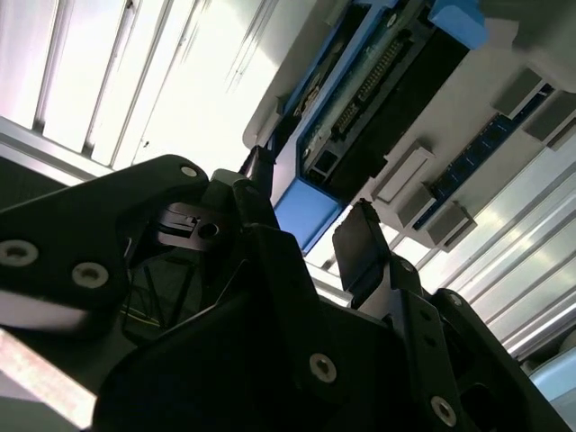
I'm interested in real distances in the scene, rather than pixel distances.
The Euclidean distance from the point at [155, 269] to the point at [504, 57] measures 131.7 centimetres.
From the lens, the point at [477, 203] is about 31.1 centimetres away.
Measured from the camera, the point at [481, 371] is 9.3 centimetres away.
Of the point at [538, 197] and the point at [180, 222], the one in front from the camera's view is the point at [180, 222].
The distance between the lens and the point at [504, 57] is 24.8 centimetres.
